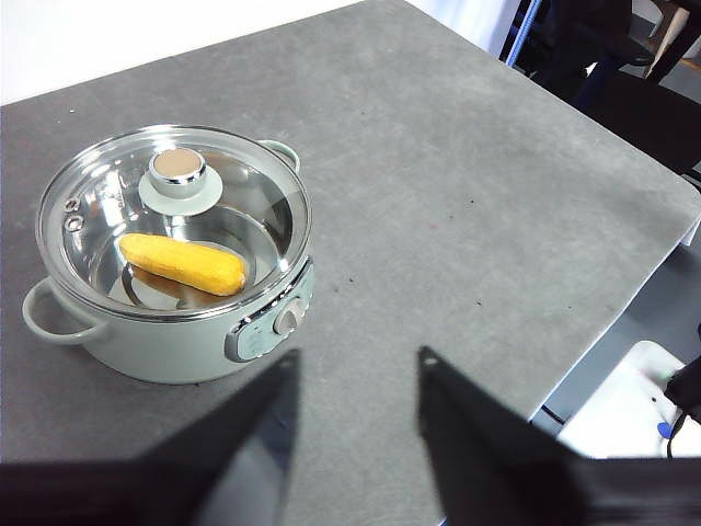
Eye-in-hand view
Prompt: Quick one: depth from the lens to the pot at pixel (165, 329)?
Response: 15.9 in

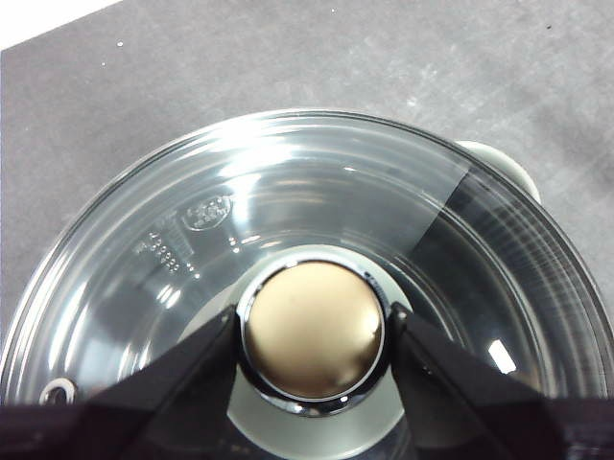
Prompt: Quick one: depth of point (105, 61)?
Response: 16.5 in

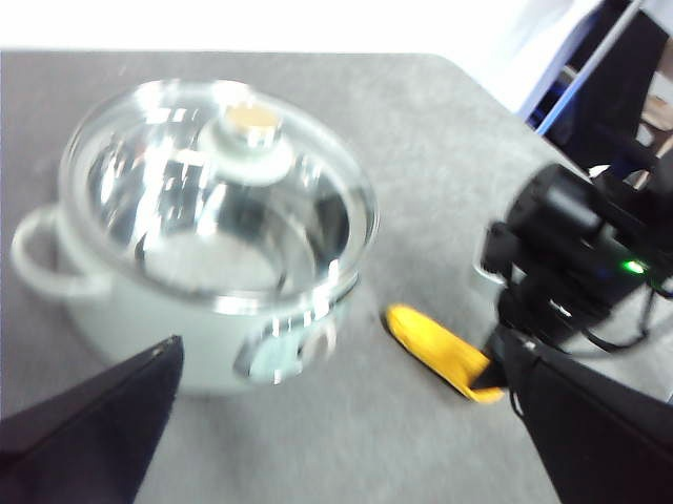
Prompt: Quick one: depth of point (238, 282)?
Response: 18.7 in

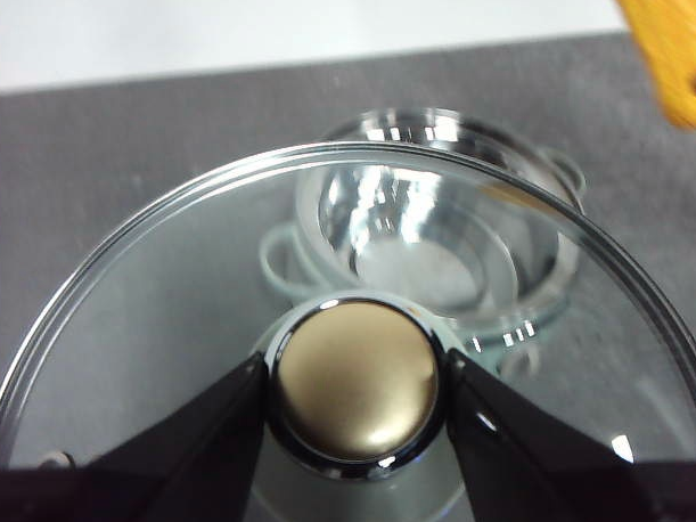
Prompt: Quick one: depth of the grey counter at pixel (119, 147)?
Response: 25.1 in

